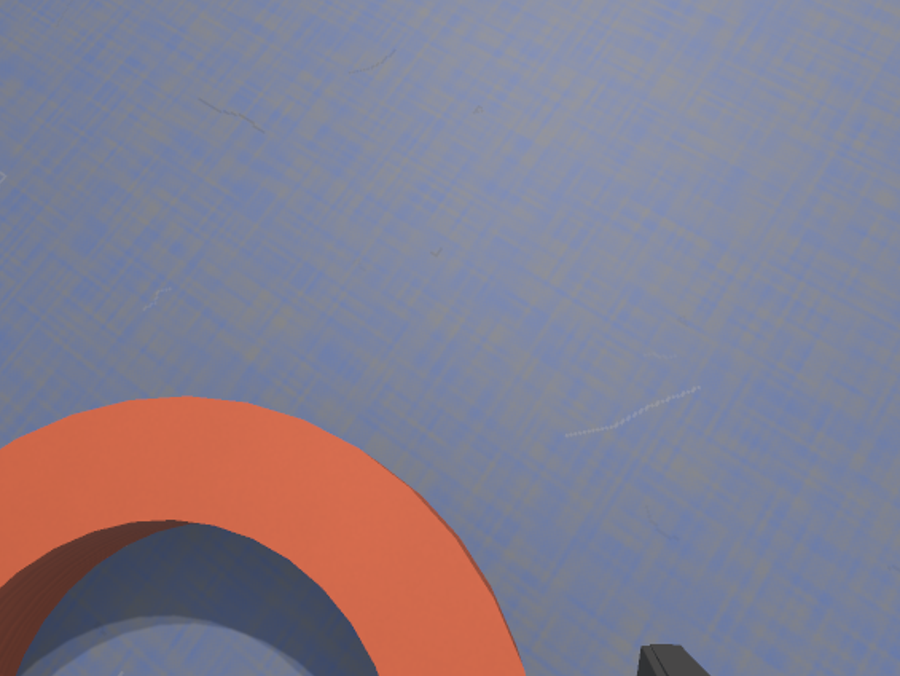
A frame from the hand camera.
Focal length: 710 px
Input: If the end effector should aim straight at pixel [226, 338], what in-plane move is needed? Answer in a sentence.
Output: Pointing the fingers straight at pixel [226, 338] calls for a shift of 1.8 cm to the left and 3.3 cm up.
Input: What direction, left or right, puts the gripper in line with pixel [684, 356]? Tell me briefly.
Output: Measured against the claw, pixel [684, 356] lies right.
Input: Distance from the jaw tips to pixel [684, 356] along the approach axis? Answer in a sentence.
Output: Depth-wise, along the approach, pixel [684, 356] lies in front of the fingers by 4.0 cm.
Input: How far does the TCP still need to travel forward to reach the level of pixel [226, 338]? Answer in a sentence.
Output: Along where the gripper points, the separation between its tips and pixel [226, 338] is 5.4 cm.
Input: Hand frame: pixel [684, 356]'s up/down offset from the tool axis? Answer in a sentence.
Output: To line the gripper up with pixel [684, 356] in its own frame, it must move 3.3 cm up.
